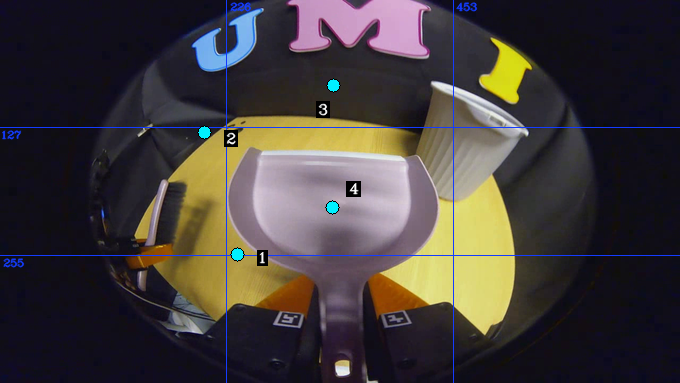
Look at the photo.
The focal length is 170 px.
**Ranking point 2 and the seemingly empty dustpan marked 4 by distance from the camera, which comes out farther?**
point 2

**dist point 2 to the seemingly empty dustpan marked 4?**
approx. 0.644m

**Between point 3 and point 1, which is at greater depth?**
point 3

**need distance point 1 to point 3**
approx. 0.442m

